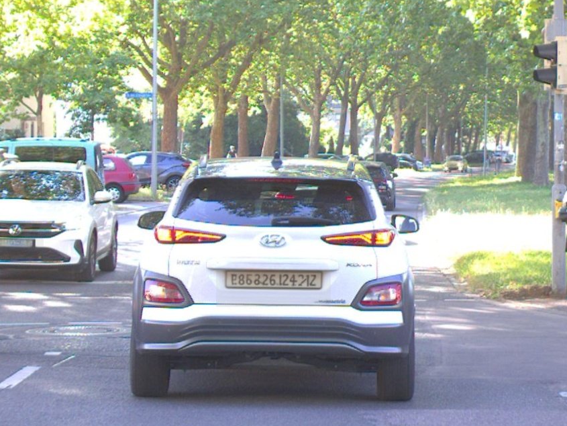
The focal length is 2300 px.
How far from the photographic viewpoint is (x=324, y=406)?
47.8 feet

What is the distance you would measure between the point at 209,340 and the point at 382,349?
1.04 metres

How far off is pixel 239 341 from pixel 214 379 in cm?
68

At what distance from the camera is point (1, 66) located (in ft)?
166

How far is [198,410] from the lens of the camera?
46.8ft

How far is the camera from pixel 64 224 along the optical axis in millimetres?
28251

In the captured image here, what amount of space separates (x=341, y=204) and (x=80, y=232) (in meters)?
14.6

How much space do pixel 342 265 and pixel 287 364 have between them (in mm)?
676

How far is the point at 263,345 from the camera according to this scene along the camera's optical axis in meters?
13.7

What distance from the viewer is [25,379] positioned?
16.0 m

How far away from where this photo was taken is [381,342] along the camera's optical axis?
13.7 meters

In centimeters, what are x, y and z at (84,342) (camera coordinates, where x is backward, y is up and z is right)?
(-1942, -108, -168)

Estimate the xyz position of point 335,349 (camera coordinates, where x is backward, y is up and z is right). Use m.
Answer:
(-13.64, -0.80, 0.31)

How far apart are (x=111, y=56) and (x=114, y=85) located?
10.6 meters

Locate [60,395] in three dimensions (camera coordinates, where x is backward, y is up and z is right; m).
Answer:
(-15.01, -1.18, -1.46)

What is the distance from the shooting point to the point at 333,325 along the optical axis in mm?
13707

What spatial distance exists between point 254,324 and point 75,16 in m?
37.8

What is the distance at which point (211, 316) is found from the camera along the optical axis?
13.7 meters
